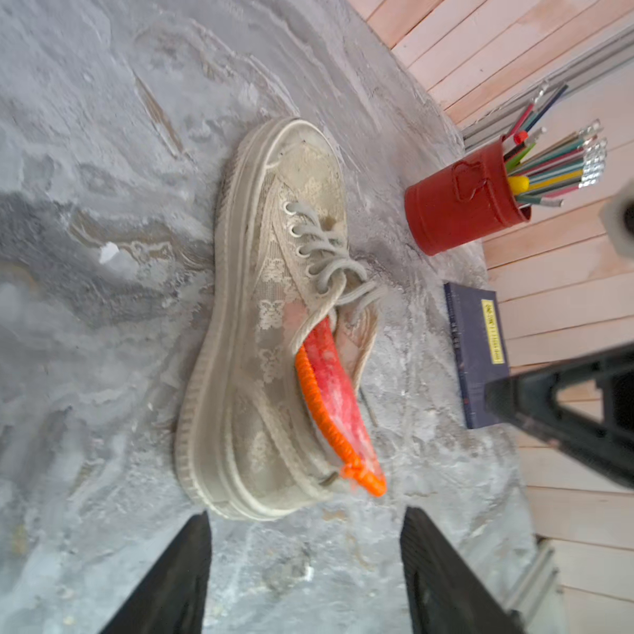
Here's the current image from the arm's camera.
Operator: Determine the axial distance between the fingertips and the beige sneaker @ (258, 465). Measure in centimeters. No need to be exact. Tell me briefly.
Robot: Roughly 6cm ahead of the tips.
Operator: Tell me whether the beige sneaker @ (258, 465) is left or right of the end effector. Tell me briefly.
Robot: Going by the photo, left.
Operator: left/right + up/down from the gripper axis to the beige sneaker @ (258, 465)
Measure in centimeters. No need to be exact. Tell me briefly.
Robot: Move 2cm left and 4cm down.
